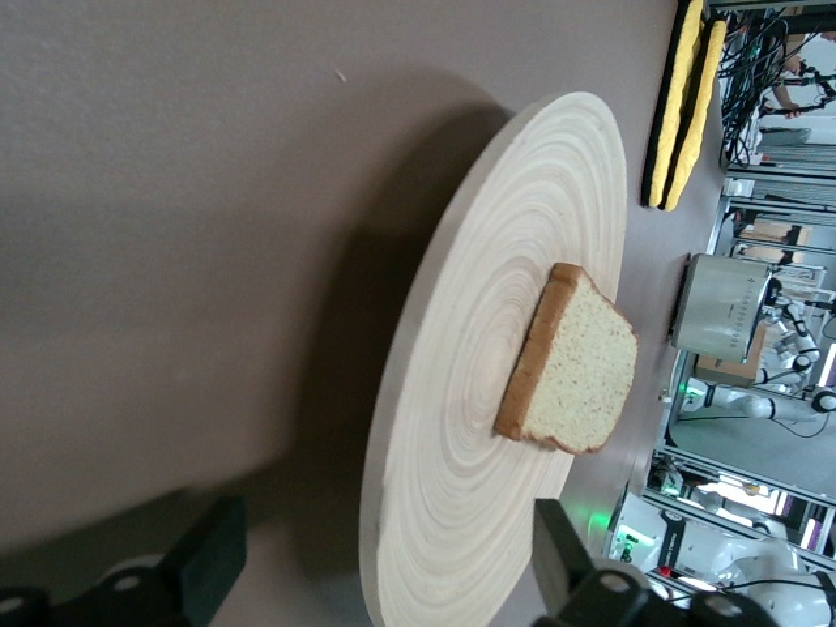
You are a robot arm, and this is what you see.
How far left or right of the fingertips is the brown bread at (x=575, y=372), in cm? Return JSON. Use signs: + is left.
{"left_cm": -11.3}
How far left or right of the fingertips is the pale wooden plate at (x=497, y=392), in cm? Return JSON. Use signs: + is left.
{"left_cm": -5.4}
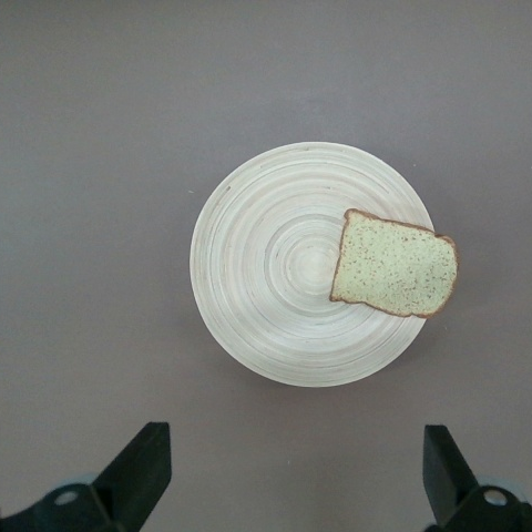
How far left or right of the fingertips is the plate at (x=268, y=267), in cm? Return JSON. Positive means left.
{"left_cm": 6.3}
